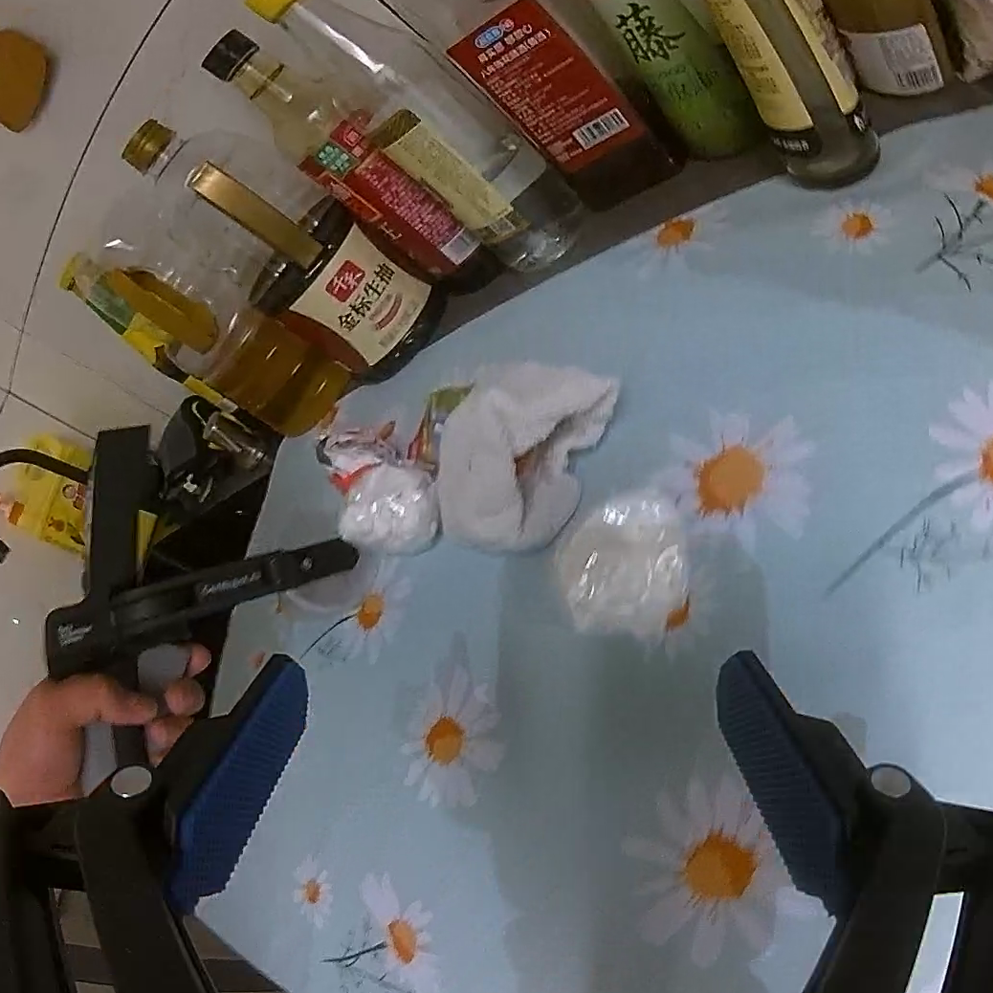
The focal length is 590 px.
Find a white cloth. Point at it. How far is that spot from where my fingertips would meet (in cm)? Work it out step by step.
Where the fingertips would meet: pixel (511, 671), depth ≈ 12.9 cm
White cloth: pixel (511, 490), depth ≈ 23.0 cm
Ahead = object depth - fingertip depth = 23.0 - 12.9 = 10.1 cm
Right of the fingertips ≈ 0.1 cm
Down from the fingertips ≈ -4.4 cm
Straight-line distance = √(ahead² + right² + down²) = √(10.1² + 0.1² + (-4.4)²) = 11.0 cm
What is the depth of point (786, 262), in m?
0.223
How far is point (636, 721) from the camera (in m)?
0.189
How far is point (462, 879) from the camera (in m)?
0.203
